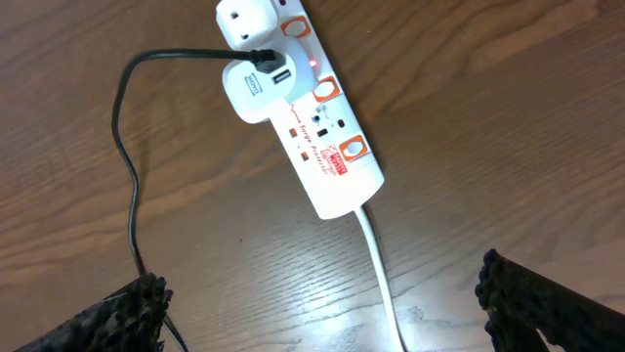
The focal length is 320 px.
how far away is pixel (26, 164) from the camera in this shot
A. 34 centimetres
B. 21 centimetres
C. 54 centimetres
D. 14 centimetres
A.
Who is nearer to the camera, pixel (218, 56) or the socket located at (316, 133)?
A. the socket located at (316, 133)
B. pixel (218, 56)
B.
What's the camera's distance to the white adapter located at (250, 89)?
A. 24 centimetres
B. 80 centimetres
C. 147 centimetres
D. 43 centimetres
A.
